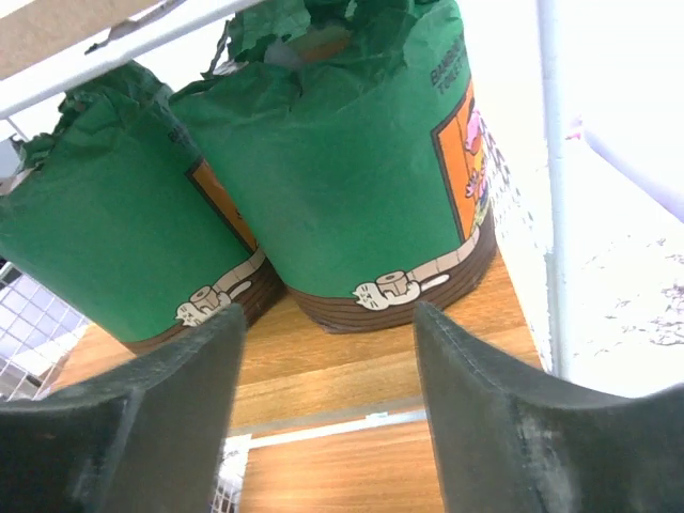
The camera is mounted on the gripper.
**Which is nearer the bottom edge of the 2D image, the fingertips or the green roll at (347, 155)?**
the fingertips

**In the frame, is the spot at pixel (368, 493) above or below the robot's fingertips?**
below

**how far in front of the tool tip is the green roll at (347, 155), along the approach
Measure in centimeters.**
3.9 centimeters

